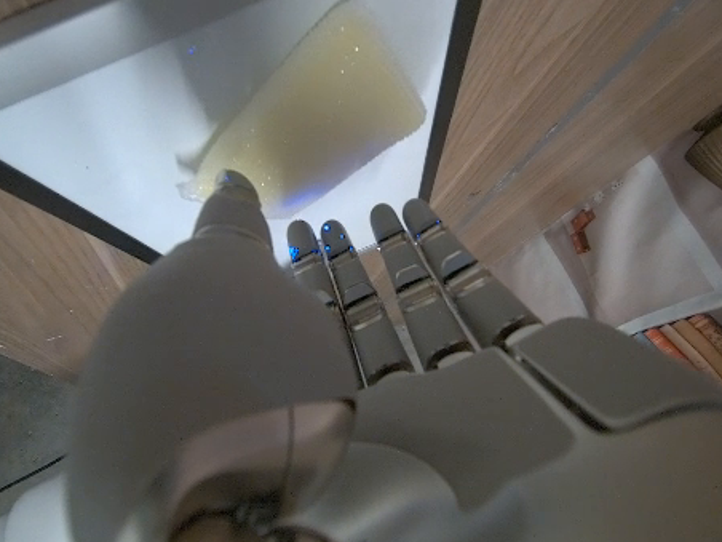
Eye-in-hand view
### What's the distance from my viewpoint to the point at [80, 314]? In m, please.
roughly 0.277 meters

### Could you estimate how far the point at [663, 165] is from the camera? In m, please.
roughly 0.481 meters

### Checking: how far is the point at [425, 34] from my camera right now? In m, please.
roughly 0.165 meters

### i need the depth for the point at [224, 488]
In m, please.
roughly 0.042 meters

